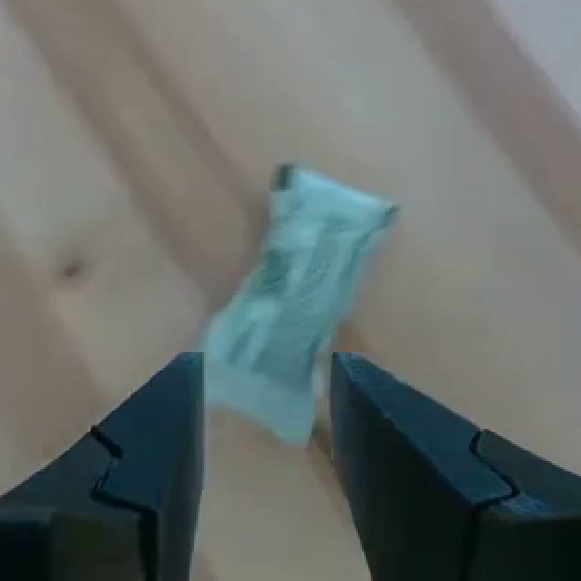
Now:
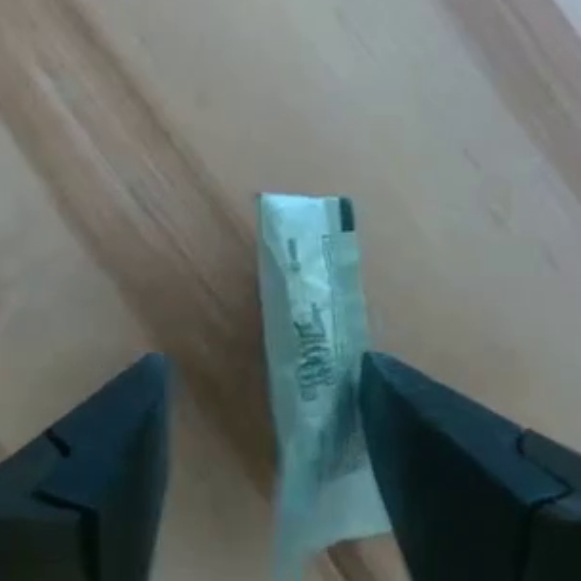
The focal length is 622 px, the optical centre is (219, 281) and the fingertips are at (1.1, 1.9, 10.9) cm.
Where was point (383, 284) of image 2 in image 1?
[392, 265]
